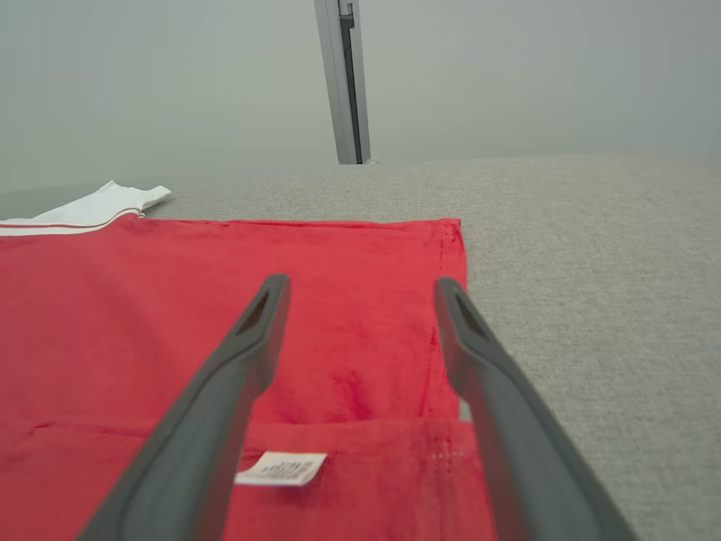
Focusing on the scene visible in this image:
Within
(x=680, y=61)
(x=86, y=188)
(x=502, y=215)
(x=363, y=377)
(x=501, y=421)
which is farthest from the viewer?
(x=680, y=61)

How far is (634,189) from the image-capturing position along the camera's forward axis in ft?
0.984

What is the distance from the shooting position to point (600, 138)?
2.056 ft

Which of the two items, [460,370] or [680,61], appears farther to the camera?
[680,61]

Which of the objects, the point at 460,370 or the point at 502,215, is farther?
the point at 502,215

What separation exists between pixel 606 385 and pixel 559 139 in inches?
23.80

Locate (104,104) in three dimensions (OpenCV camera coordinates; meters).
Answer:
(-0.499, -0.324, 0.703)

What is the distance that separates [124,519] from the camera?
5.1 centimetres

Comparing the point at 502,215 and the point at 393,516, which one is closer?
the point at 393,516

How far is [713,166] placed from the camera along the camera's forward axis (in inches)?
13.00

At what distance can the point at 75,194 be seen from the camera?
0.435 meters

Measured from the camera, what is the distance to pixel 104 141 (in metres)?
0.755

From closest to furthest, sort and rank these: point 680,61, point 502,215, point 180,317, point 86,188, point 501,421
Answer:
point 501,421, point 180,317, point 502,215, point 86,188, point 680,61

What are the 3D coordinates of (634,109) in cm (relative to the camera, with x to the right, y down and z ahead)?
(45.7, -26.9, 58.9)

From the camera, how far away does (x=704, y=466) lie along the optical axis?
134mm

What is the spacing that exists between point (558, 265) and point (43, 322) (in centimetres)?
33.2

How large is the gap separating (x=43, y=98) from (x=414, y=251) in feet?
2.876

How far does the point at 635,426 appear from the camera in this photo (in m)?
0.149

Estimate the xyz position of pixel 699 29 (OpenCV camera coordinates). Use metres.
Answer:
(0.507, -0.360, 0.507)

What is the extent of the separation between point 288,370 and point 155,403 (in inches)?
2.65

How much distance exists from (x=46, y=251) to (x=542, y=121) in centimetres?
70.6

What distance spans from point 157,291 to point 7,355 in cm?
9.2

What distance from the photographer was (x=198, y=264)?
266mm
